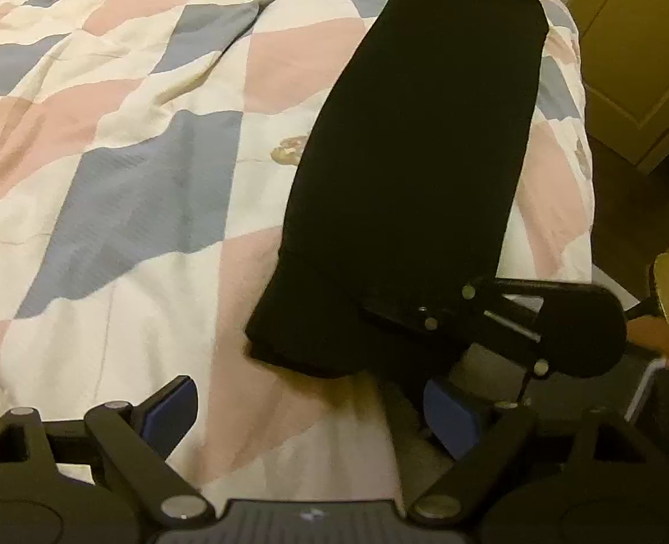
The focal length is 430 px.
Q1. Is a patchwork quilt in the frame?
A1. Yes

